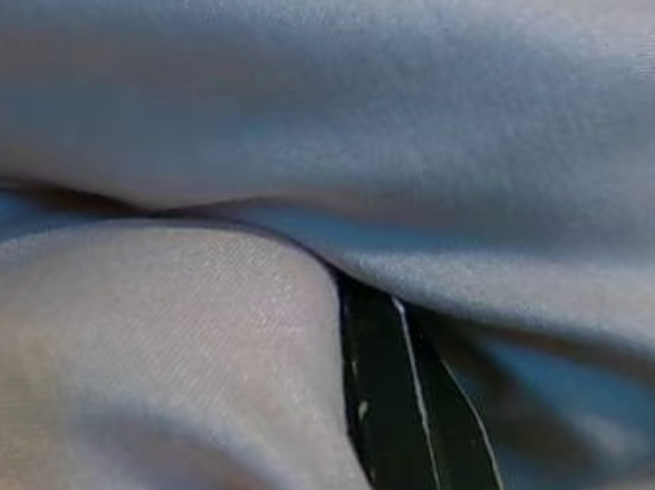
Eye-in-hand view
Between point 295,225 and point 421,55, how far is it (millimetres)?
approx. 20 millimetres

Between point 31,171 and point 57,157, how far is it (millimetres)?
approx. 4 millimetres

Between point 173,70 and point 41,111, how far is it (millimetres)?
approx. 12 millimetres

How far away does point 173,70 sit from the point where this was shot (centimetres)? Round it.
approx. 6 centimetres

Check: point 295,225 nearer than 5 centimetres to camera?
no

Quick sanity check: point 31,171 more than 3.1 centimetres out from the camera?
yes

